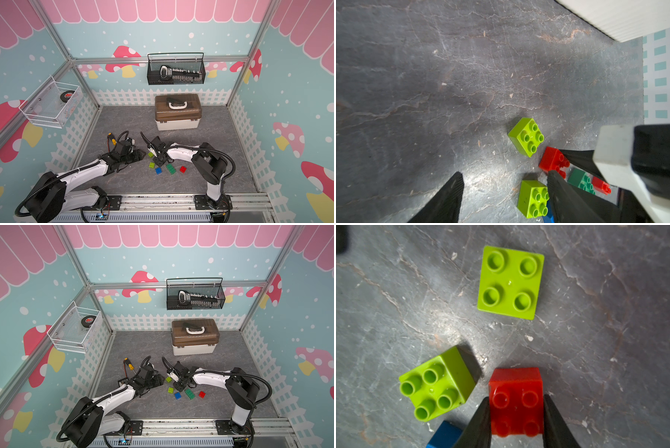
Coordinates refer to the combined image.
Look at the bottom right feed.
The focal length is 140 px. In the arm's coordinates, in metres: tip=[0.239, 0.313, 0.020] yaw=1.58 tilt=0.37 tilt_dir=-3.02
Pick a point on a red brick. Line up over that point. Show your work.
Red brick: pixel (515, 380)
Going straight down, the gripper lands at: (516, 409)
Gap right in the picture: about 0.000 m
Gap up in the picture: about 0.024 m
Picture right, in the arm's axes = (cos(yaw), sin(yaw)) = (cos(1.58), sin(1.58)) = (-0.009, 1.000)
Picture up, in the arm's axes = (-sin(yaw), cos(yaw)) = (-1.000, -0.009)
Move = gap right * picture right + gap up * picture up = 0.000 * (-0.009, 1.000) + 0.024 * (-1.000, -0.009) = (-0.024, 0.000) m
New position = tip + move = (0.239, 0.313) + (-0.024, 0.000) = (0.215, 0.313) m
Distance to move = sqrt((-0.024)^2 + 0.000^2) = 0.024 m
Lined up already (within 0.02 m)? 0.024 >= 0.02, so no
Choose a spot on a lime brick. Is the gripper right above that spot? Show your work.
Lime brick: pixel (510, 281)
Going straight down, the gripper lands at: (516, 409)
Gap right in the picture: about -0.003 m
Gap up in the picture: about 0.075 m
Picture right, in the arm's axes = (cos(yaw), sin(yaw)) = (cos(1.58), sin(1.58)) = (-0.009, 1.000)
Picture up, in the arm's axes = (-sin(yaw), cos(yaw)) = (-1.000, -0.009)
Move = gap right * picture right + gap up * picture up = -0.003 * (-0.009, 1.000) + 0.075 * (-1.000, -0.009) = (-0.075, -0.004) m
New position = tip + move = (0.239, 0.313) + (-0.075, -0.004) = (0.164, 0.309) m
Distance to move = sqrt((-0.075)^2 + (-0.004)^2) = 0.075 m
Lined up (within 0.02 m)? 0.075 >= 0.02, so no
